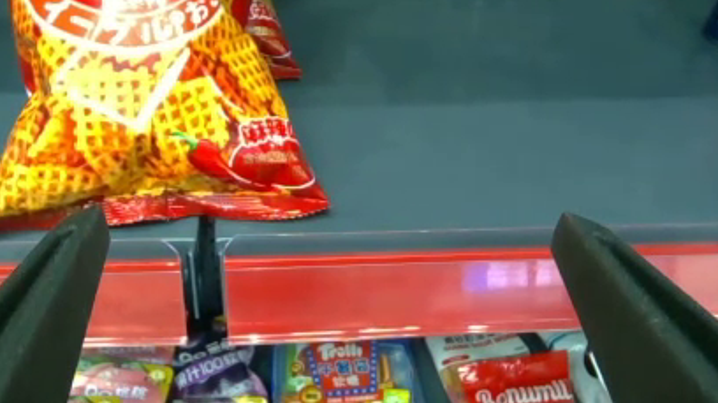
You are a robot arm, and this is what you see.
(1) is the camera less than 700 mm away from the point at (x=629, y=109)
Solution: yes
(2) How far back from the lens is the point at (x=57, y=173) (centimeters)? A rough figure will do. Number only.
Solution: 22
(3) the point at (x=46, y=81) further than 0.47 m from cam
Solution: no
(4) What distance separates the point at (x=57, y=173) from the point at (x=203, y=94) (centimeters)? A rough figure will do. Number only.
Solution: 7
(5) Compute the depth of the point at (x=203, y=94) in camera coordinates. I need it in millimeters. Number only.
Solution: 228
